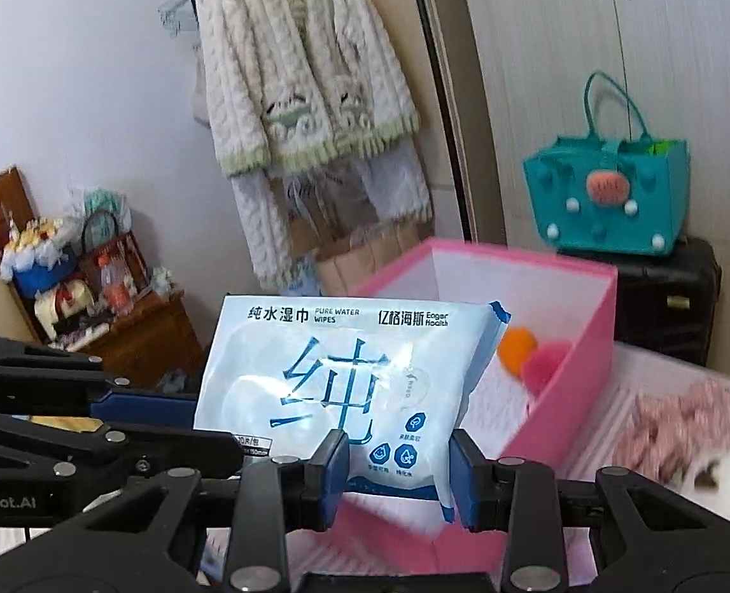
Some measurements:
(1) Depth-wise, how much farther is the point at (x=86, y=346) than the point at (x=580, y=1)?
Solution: From the camera, the point at (x=86, y=346) is more distant than the point at (x=580, y=1) by 13.9 inches.
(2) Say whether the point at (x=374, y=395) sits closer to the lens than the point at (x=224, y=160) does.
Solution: yes
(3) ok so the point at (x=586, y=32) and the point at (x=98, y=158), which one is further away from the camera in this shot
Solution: As for the point at (x=586, y=32) and the point at (x=98, y=158), the farther away is the point at (x=98, y=158).
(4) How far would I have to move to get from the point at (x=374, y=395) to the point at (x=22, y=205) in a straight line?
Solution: The distance separating the point at (x=374, y=395) and the point at (x=22, y=205) is roughly 61.2 inches.
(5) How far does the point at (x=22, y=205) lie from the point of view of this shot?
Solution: Looking through the camera, the point at (x=22, y=205) is about 47.5 inches away.
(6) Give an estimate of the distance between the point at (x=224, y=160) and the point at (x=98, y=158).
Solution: The segment joining the point at (x=224, y=160) and the point at (x=98, y=158) has a length of 24.9 inches.
